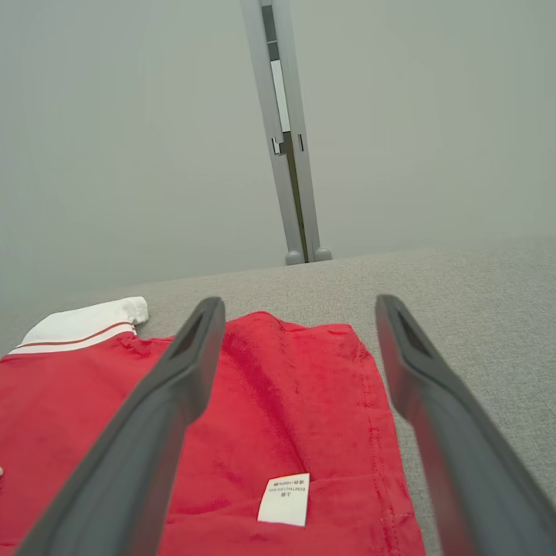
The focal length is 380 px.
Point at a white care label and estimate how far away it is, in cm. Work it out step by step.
Position in the image: (284, 496)
Edges: (263, 496), (307, 500)
Span in the image = √((307 - 263)² + (500 - 496)²) = 44 px
Physical span ≈ 2.6 cm
Distance from the camera = focal length × physical span / span in the image = 380 × 2.6 / 44 = 22.5 cm
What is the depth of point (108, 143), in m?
0.846
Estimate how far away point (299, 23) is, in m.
0.719
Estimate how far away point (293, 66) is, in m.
0.752
